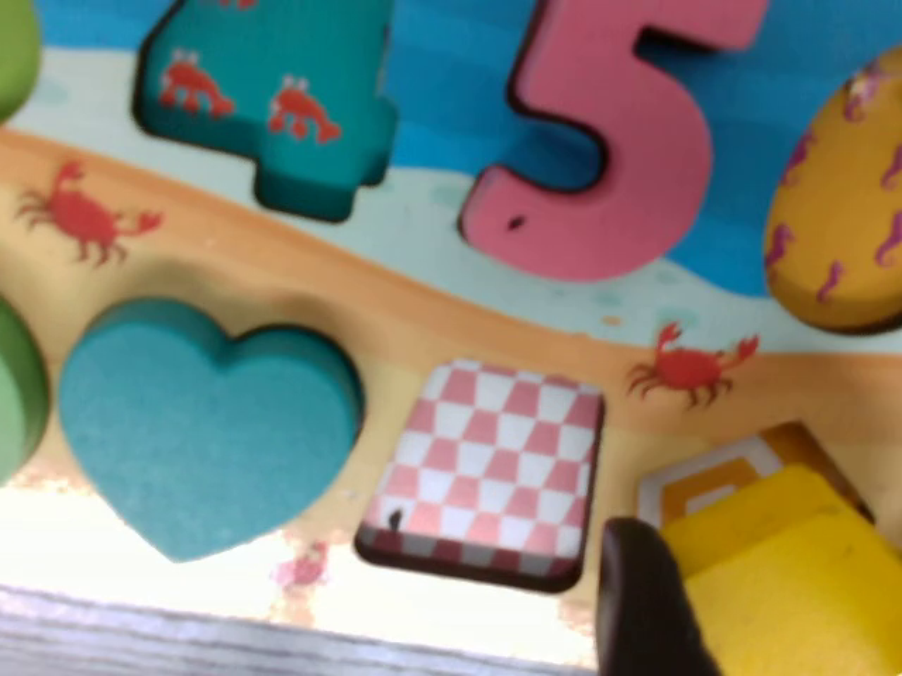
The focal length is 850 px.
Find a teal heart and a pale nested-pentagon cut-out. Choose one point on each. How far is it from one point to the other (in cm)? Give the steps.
Teal heart: at (199, 424), depth ≈ 10.8 cm
Pale nested-pentagon cut-out: at (705, 486), depth ≈ 12.3 cm
Gap in the image plane ≈ 6.9 cm
Depth gap = 12.3 − 10.8 = 1.5 cm
Distance = √(gap in the image plane² + depth gap²) = √(6.9² + 1.5²) = 7.1 cm
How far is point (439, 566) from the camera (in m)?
0.130
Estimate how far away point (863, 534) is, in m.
0.105
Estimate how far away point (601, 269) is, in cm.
10.6
